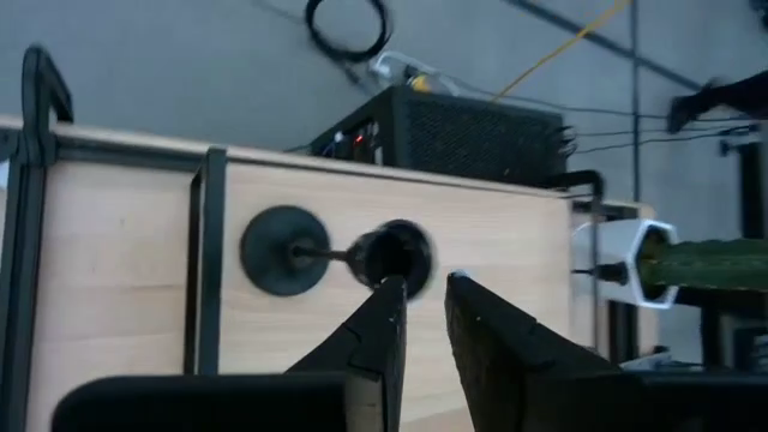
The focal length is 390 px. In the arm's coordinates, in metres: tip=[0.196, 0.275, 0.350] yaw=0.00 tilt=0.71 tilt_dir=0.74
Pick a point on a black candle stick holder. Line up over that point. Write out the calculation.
Black candle stick holder: pixel (286, 252)
Spot straight below the gripper: (253, 272)
Gap right in the image ≈ 0.021 m
Gap up in the image ≈ 0.014 m
Image right, in the arm's axes = (cos(yaw), sin(yaw)) = (cos(0.00), sin(0.00)) = (1.000, 0.000)
Image up, in the arm's axes = (-sin(yaw), cos(yaw)) = (0.000, 1.000)
Move = gap right × image right + gap up × image up = 0.021 × (1.000, 0.000) + 0.014 × (0.000, 1.000) = (0.021, 0.014) m
New position = tip + move = (0.196, 0.275) + (0.021, 0.014) = (0.217, 0.289) m
Length of the move = √(0.021² + 0.014²) = 0.025 m
Lined up before the move (within 0.02 m)? 0.025 ≥ 0.02, so no
